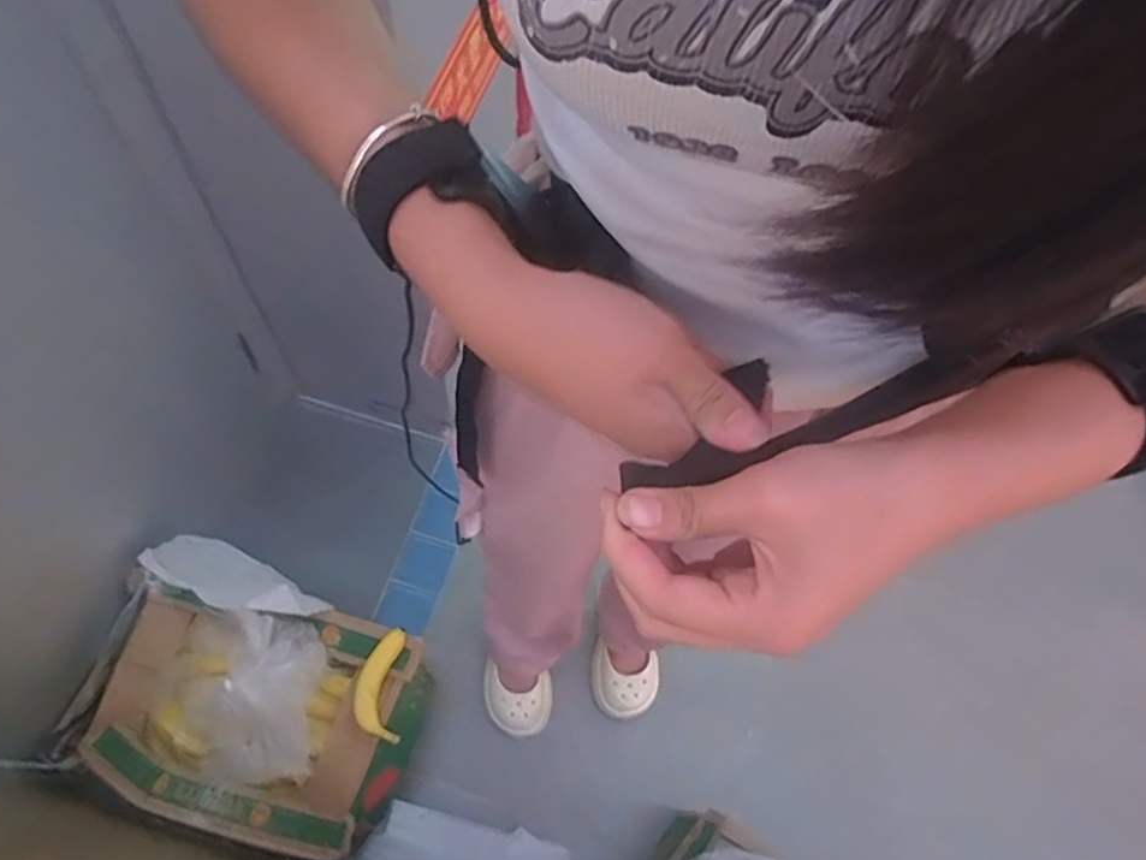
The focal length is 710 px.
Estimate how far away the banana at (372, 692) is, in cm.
105.7
